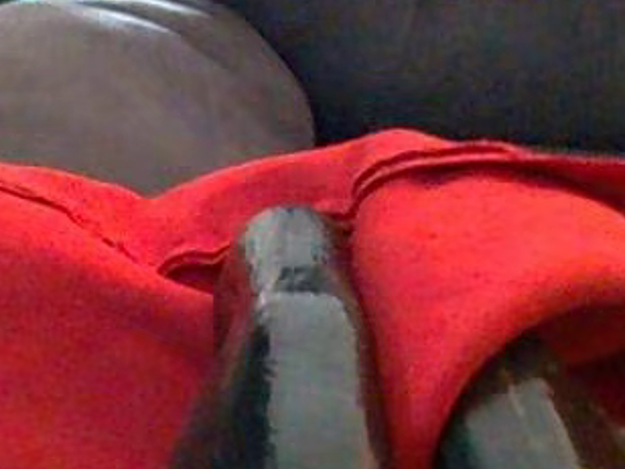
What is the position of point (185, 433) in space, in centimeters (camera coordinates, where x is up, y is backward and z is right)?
(-1.5, -6.2, -1.0)

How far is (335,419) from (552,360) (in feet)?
0.07

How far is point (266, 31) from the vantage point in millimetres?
687

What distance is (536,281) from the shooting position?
0.227 ft

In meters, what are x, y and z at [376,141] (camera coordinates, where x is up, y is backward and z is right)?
(0.011, -0.098, 0.007)

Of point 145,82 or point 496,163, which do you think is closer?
point 496,163

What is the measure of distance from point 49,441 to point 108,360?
11 millimetres

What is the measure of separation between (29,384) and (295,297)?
4.3 centimetres

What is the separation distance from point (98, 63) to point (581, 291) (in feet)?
1.55

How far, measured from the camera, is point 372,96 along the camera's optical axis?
2.266ft

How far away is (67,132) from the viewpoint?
42.0cm

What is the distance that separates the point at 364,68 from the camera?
2.246 feet

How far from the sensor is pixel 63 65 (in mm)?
476

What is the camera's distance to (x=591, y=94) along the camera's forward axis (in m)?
0.67

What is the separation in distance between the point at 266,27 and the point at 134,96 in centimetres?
22.7

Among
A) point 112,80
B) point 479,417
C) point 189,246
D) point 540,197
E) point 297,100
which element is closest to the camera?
point 479,417

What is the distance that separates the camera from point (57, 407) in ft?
0.31

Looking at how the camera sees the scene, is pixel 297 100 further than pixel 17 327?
Yes

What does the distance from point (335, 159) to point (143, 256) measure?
0.094 feet

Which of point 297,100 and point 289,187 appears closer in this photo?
point 289,187

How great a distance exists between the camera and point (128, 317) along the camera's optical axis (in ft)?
0.32

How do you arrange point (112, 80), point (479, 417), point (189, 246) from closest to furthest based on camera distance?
point (479, 417), point (189, 246), point (112, 80)

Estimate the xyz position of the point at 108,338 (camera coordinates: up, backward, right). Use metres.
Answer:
(-0.012, -0.098, -0.025)
